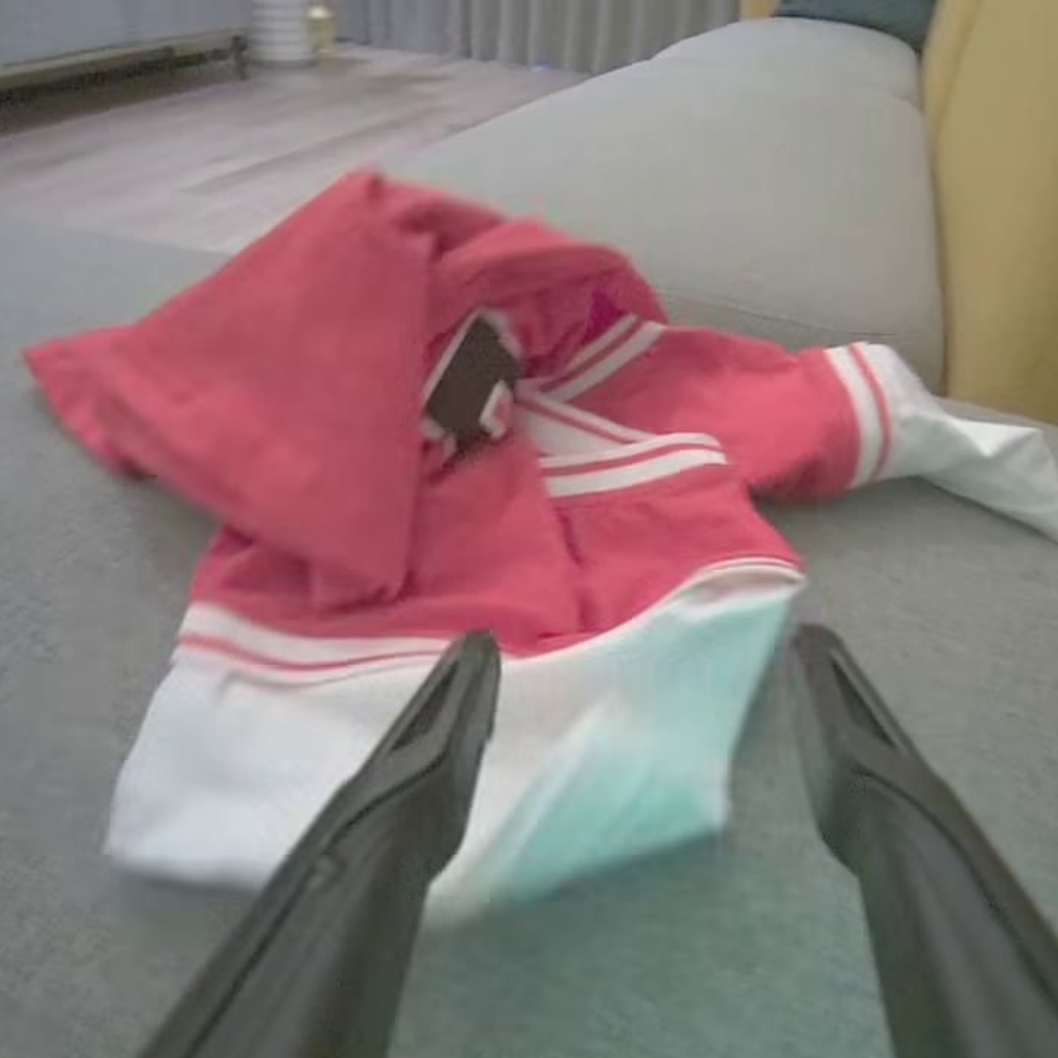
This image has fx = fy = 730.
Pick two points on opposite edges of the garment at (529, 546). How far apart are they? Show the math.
True size ≈ 19.0 cm
Endpoints: (334, 187), (687, 837)
Size in pixels = sqrt((687 - 334)^2 + (837 - 187)^2) = 740 px
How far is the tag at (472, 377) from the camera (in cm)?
21.8
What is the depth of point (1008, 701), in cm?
20.9
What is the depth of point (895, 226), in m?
0.667
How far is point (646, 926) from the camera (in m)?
0.156
